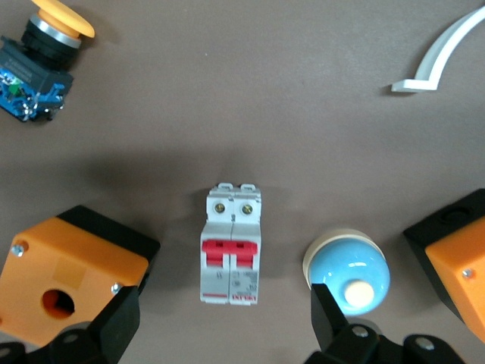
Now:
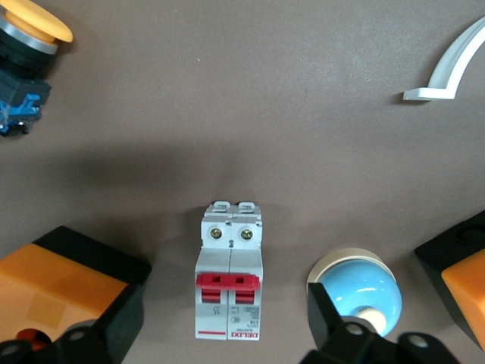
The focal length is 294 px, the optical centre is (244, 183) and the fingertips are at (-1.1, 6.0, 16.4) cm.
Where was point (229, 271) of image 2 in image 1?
[231, 238]
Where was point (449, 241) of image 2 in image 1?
[434, 222]
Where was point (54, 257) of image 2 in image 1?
[75, 229]
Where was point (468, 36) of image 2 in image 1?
[450, 33]
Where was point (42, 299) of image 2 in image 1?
[66, 263]
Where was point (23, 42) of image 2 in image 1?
[53, 36]
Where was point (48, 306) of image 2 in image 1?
[71, 269]
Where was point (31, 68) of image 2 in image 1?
[58, 60]
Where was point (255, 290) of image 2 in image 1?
[254, 255]
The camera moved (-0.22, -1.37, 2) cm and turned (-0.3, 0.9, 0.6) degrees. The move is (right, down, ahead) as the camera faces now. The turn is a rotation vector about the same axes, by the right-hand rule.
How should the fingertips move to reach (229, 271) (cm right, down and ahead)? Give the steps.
Match in image 1: (231, 238)
Lens distortion: small
With the camera's turn undone = (231, 238) rotated by (0.3, -0.9, -0.6) degrees = (227, 237)
Parallax in y = 237 − 271 = -34 px
Pixels from centre = 237 − 183 = 54 px
Depth = (focal length × move down − pixels from centre × move ahead) ÷ parallax = (294 × (-1.37) − 54 × 2) ÷ (-34) = (-402.78 − 108) ÷ (-34) = -510.78 ÷ (-34) = 15.0 cm
Right of the camera = (x − centre x) × depth ÷ focal length = (229 − 244) × 15.0 ÷ 294 = -0.8 cm
Down from the camera = (y − centre y) × depth ÷ focal length = (271 − 183) × 15.0 ÷ 294 = 4.5 cm
Offset = (right, down, depth) − fingertips = (-0.8, 4.5, 15.0) − (-1.1, 6.0, 16.4) = (0.3, -1.5, -1.4) cm
Between the fingers? maybe
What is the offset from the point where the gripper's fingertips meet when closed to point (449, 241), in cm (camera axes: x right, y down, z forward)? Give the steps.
Match in image 1: (434, 222)
Lens distortion: small
With the camera's turn undone = (434, 222) rotated by (0.3, -0.9, -0.6) degrees = (428, 218)
Parallax in y = 218 − 241 = -23 px
Pixels from centre = 218 − 183 = 35 px
Depth = (focal length × move down − pixels from centre × move ahead) ÷ parallax = (294 × (-1.37) − 35 × 2) ÷ (-23) = (-402.78 − 70) ÷ (-23) = -472.78 ÷ (-23) = 20.6 cm
Right of the camera ≈ 14.6 cm
Down from the camera ≈ 4.1 cm
Offset = (right, down, depth) − fingertips = (14.6, 4.1, 20.6) − (-1.1, 6.0, 16.4) = (15.7, -1.9, 4.2) cm
Between the fingers? no
